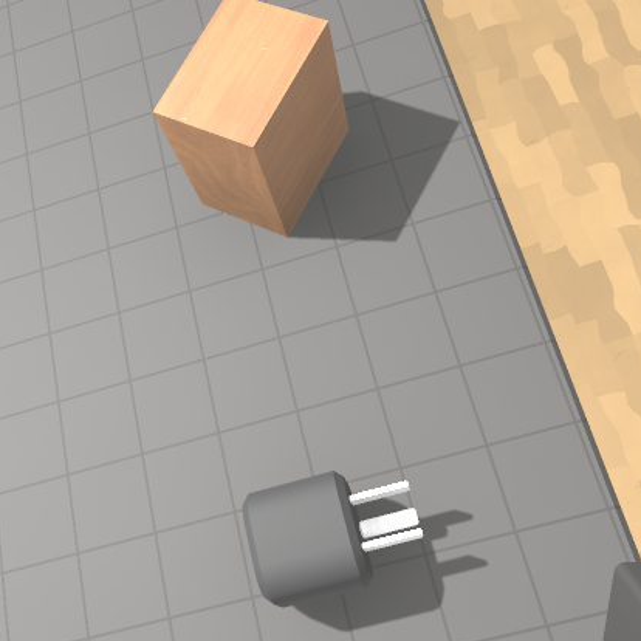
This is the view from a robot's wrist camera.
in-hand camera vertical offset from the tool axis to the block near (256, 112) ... Up by 6.0 cm
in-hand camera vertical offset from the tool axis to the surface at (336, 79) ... Up by 6.9 cm
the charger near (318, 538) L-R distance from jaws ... Right by 1.5 cm
